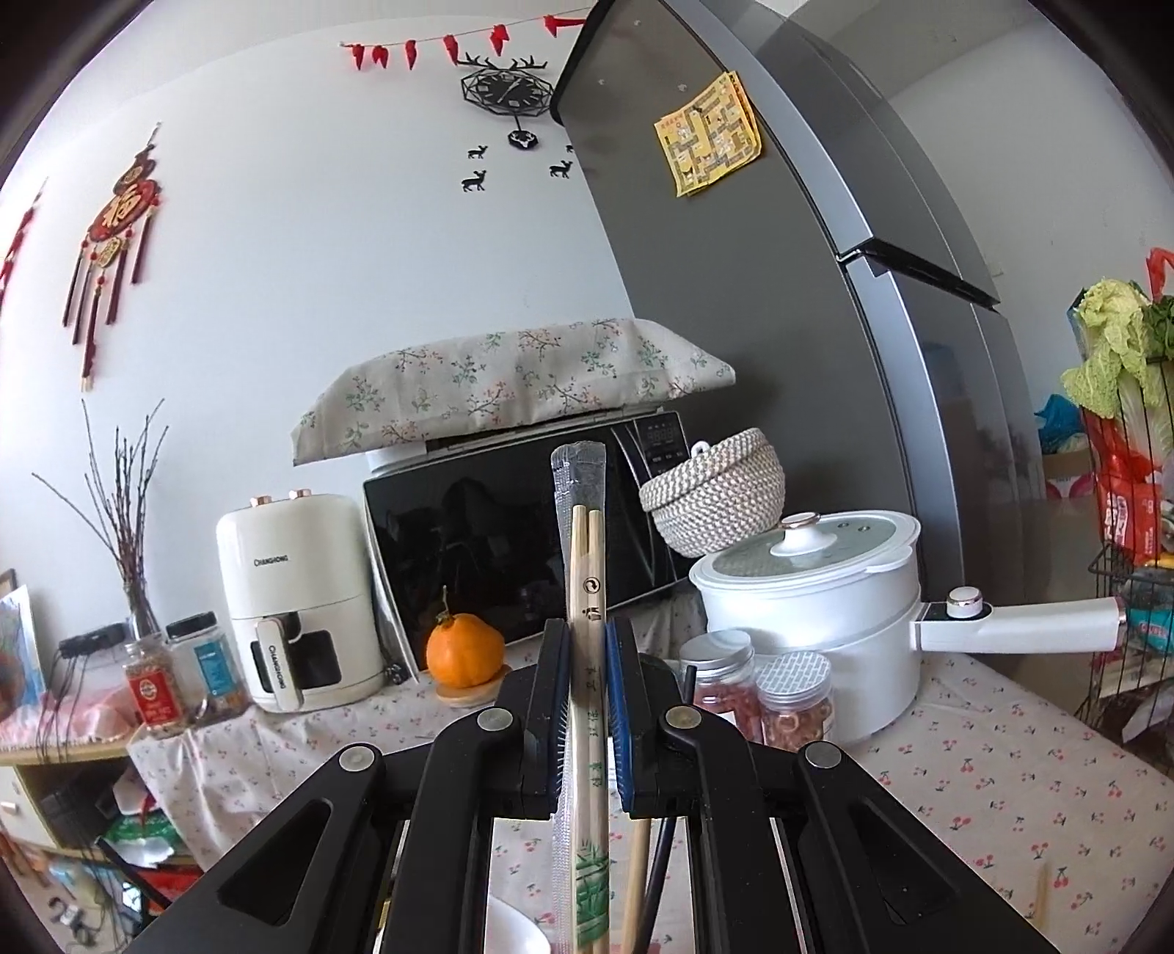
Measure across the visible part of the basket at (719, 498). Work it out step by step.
Physical span: about 15.6 cm
Opposite edges: (654, 520), (780, 466)
Span in the image = sqrt((780 - 654)^2 + (520 - 466)^2) = 137 px
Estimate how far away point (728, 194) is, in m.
0.601
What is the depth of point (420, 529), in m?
0.507
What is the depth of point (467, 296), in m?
0.860
